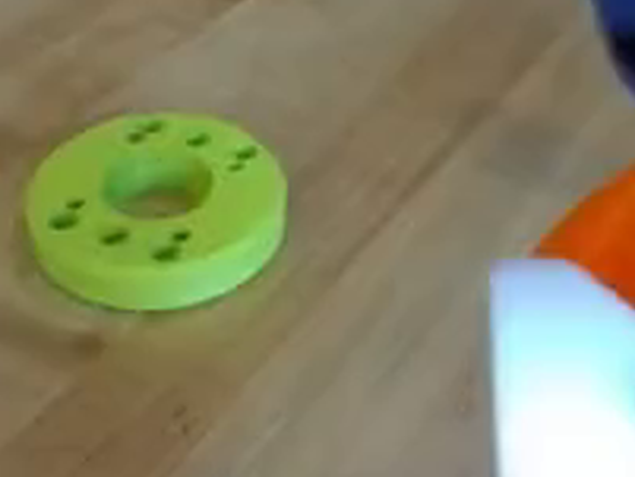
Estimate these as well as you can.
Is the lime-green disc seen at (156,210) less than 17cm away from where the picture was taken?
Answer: No.
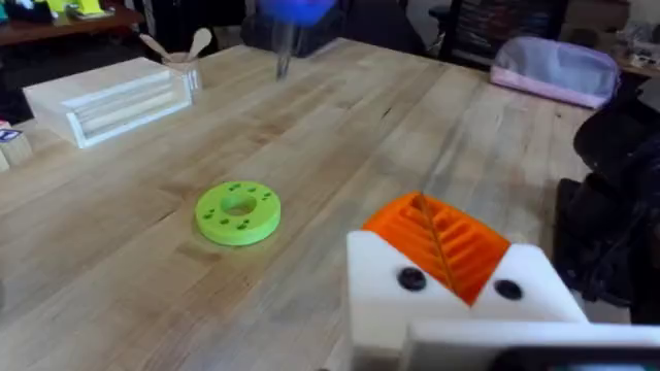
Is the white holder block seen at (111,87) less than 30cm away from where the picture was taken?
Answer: No.
